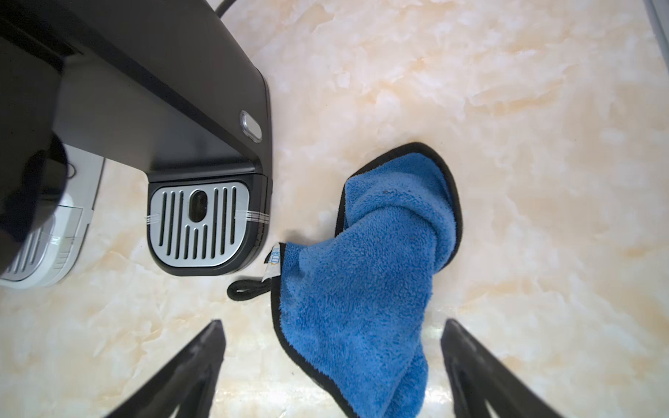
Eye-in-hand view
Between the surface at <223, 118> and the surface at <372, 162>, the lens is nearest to the surface at <223, 118>.
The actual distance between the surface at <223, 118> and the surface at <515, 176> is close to 23.9cm.
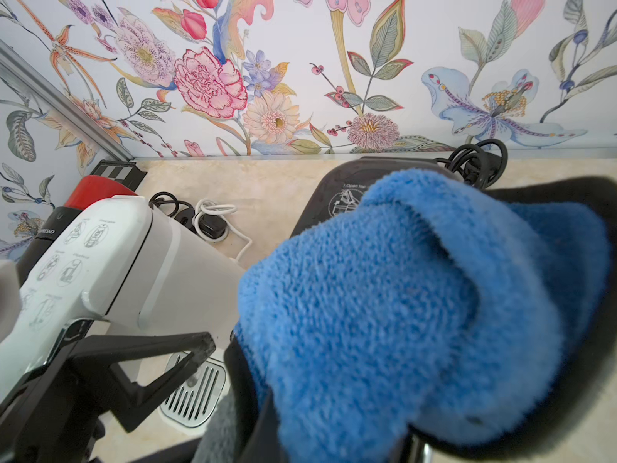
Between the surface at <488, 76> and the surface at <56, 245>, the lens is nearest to the surface at <56, 245>.
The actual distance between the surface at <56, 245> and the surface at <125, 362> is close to 13.9cm.
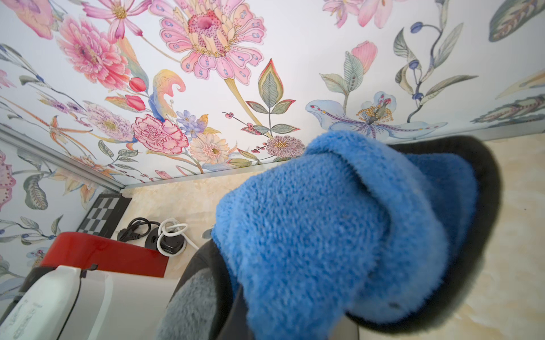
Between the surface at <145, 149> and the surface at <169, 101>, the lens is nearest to the surface at <169, 101>.
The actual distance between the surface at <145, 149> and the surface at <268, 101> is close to 39.3cm.
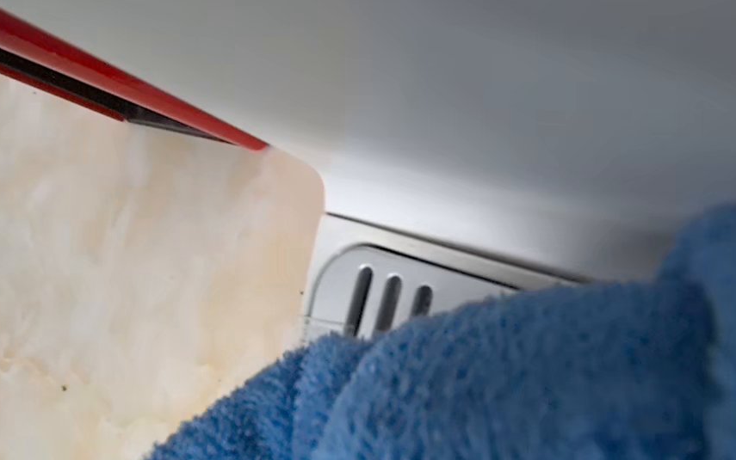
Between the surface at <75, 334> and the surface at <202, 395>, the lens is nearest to the surface at <202, 395>.
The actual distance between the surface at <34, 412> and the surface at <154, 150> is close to 13.2cm.
